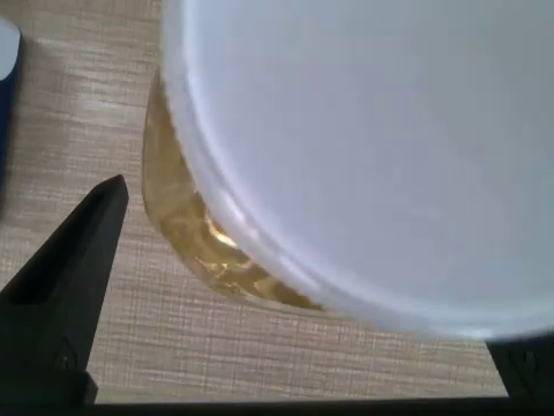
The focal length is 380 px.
farthest of the spot at (4, 370) and the spot at (115, 229)	the spot at (115, 229)
further back: the spot at (42, 295) or the spot at (349, 363)	the spot at (349, 363)
estimated depth of the spot at (114, 331)	7.0 in
line length the spot at (7, 319) to the spot at (349, 363)	6.3 in
far object the spot at (180, 363) vs the spot at (7, 319)	the spot at (180, 363)
measured distance the spot at (4, 370) to the spot at (180, 363)	5.2 in
range the spot at (115, 229) to the spot at (114, 331)	3.7 in
